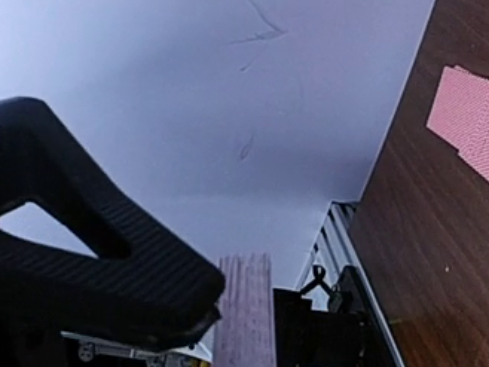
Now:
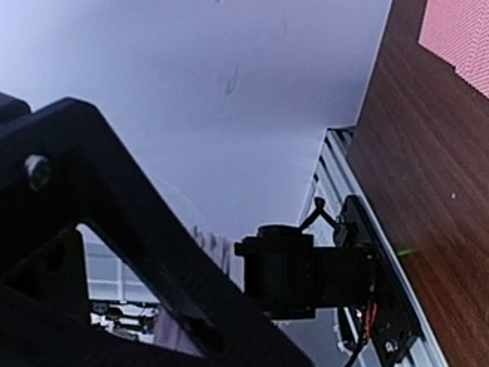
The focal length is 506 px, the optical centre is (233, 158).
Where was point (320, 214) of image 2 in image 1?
[319, 283]
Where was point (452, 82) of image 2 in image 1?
[454, 164]
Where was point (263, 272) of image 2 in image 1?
hidden
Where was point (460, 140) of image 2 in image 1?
[457, 218]
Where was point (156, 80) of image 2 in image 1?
[175, 138]
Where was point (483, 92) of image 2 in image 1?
[482, 174]
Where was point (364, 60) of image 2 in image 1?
[373, 139]
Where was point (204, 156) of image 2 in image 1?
[211, 217]
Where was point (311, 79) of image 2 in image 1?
[321, 153]
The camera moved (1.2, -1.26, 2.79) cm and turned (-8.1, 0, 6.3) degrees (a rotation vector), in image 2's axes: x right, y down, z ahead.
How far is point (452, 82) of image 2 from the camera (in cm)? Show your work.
In image 1: (454, 164)
Lens distortion: too large to triangulate
Depth by eye ≈ 38.8 cm
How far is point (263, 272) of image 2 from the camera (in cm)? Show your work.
In image 1: hidden, so can't triangulate
Depth by eye ≈ 43.9 cm
